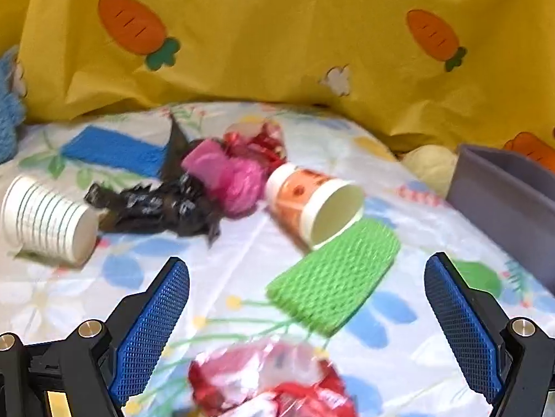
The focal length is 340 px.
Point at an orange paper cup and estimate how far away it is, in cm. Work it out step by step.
Position in the image: (314, 202)
Opposite edges: (301, 242), (322, 173)
Size in pixels = √((322 − 301)² + (242 − 173)²) = 72 px
Actual size ≈ 6.5 cm
Depth = focal length × actual size ÷ size in pixels = 340 × 6.5 ÷ 72 = 30.7 cm
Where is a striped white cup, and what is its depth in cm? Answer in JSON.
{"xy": [47, 221], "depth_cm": 20.5}
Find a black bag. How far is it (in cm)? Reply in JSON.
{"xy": [157, 202], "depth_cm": 28.9}
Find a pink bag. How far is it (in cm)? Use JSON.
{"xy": [234, 174], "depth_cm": 31.5}
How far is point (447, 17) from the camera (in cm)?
58.3
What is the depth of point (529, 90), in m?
0.57
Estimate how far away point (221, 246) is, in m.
0.29
